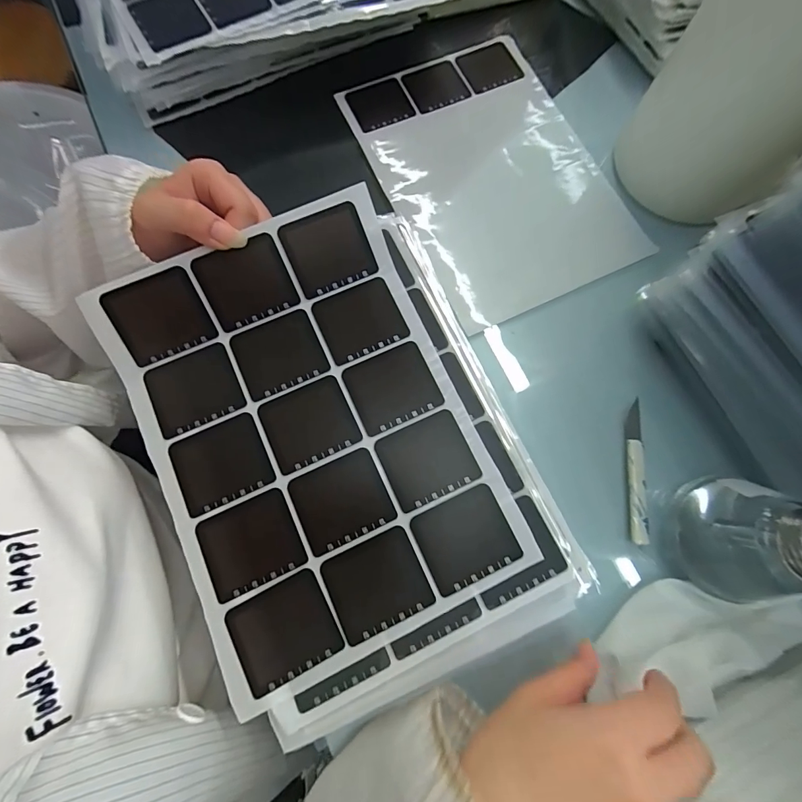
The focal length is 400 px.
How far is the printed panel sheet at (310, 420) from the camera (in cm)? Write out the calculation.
Opposite edges: (194, 250), (361, 661)
Actual span parallel to the image plane: about 27.3 cm
Span in pixels = sqrt((361 - 194)^2 + (661 - 250)^2) = 444 px
Depth = focal length * actual span / span in pixels = 400 * 27.3 / 444 = 24.6 cm
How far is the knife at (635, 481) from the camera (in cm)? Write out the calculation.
Opposite edges: (634, 399), (642, 547)
Actual span parallel to the image plane: about 11.2 cm
Span in pixels = sqrt((642 - 634)^2 + (547 - 399)^2) = 148 px
Depth = focal length * actual span / span in pixels = 400 * 11.2 / 148 = 30.3 cm
